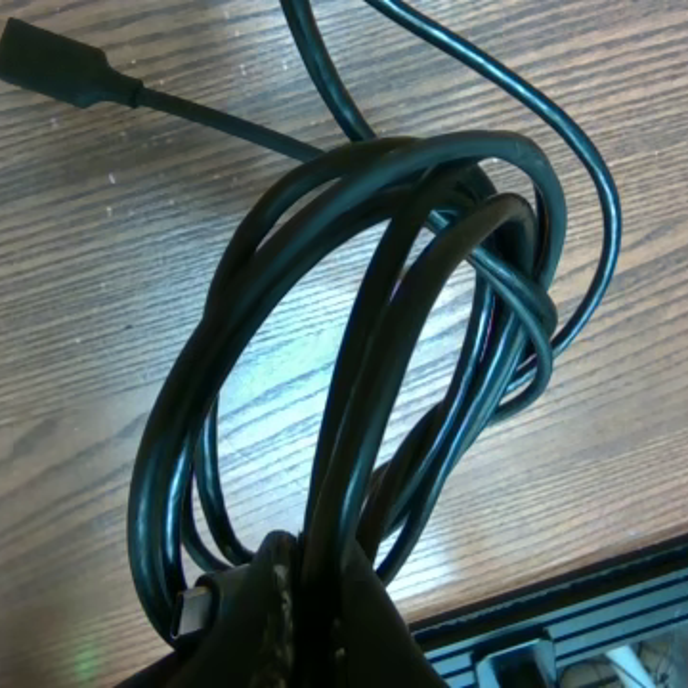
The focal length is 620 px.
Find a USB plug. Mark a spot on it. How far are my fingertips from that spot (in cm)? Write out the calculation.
Where the fingertips would meet: pixel (314, 564), depth ≈ 9.5 cm
USB plug: pixel (33, 58), depth ≈ 17.0 cm
Forward = object depth − fingertip depth = 17.0 − 9.5 = 7.5 cm
Right of the fingertips ≈ -7.8 cm
Down from the fingertips ≈ -11.3 cm
Total distance = √(forward² + right² + down²) = √(7.5² + (-7.8)² + (-11.3)²) = 15.6 cm
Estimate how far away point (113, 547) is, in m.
0.283
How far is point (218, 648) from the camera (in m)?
0.060
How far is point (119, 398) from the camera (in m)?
0.242
